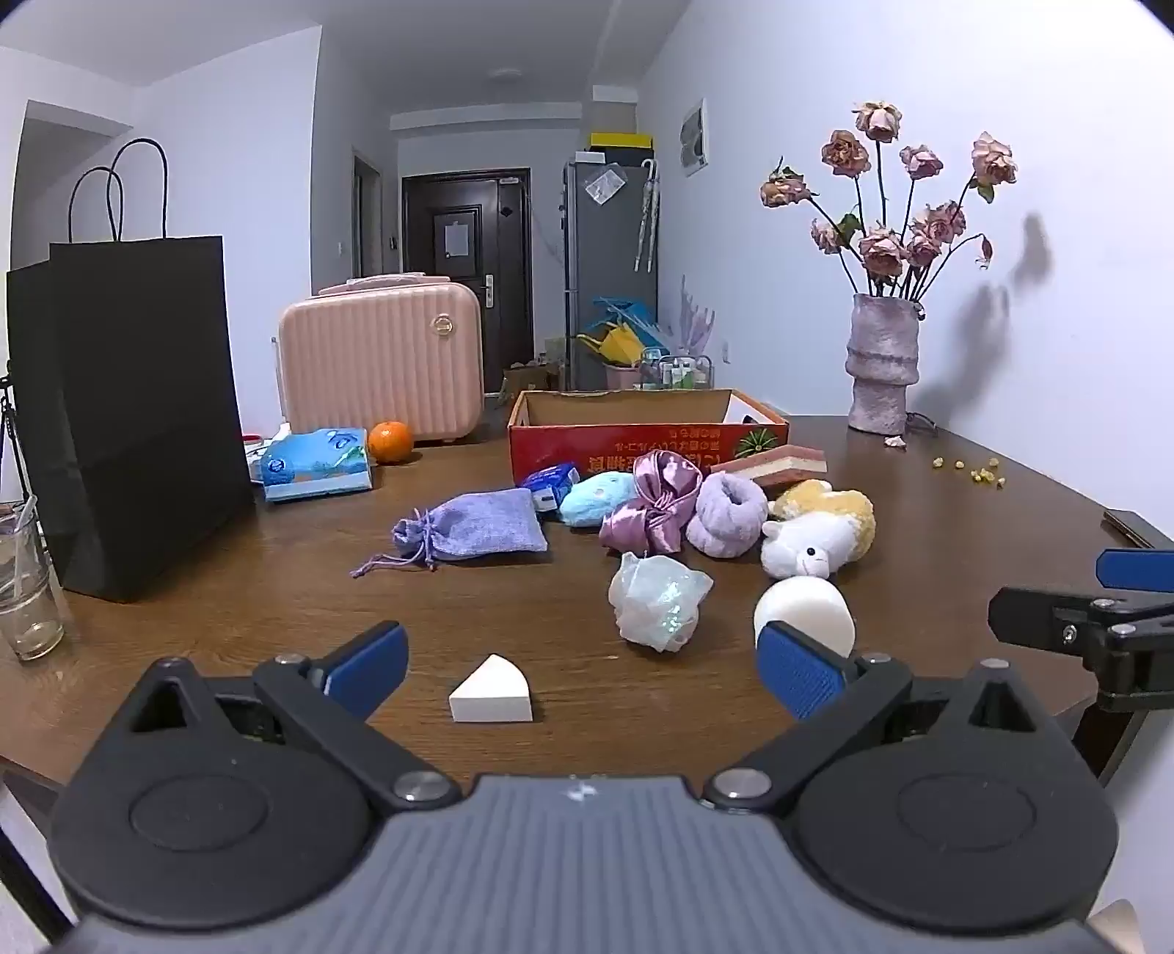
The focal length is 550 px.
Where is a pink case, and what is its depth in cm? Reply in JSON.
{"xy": [382, 360], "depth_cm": 73.4}
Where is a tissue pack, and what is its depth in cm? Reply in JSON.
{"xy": [316, 463], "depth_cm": 58.4}
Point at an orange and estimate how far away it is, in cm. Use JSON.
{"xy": [391, 442], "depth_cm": 70.3}
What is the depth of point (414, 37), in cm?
241.6
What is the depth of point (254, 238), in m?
2.369
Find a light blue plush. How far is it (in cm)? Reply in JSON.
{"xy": [599, 497], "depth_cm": 50.2}
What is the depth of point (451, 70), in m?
3.042
